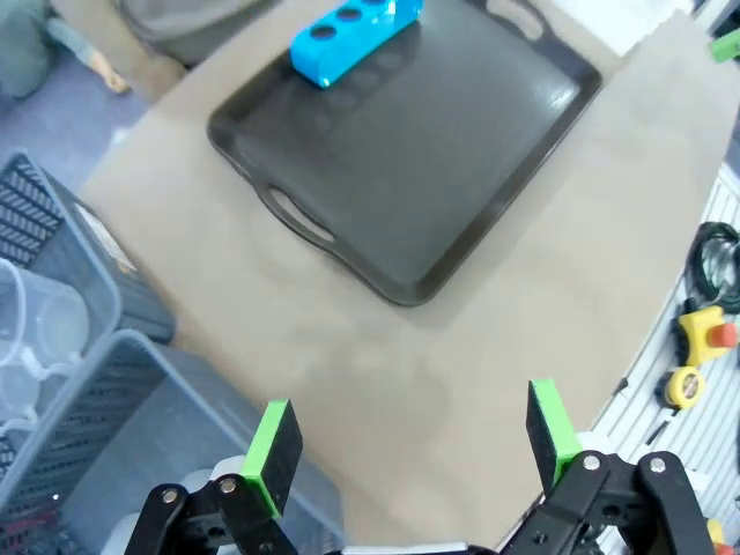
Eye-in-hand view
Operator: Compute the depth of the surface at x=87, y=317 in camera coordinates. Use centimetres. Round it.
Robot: 37 centimetres
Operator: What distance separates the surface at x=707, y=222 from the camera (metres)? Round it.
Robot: 0.54 metres
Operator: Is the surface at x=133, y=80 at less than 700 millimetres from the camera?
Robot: yes
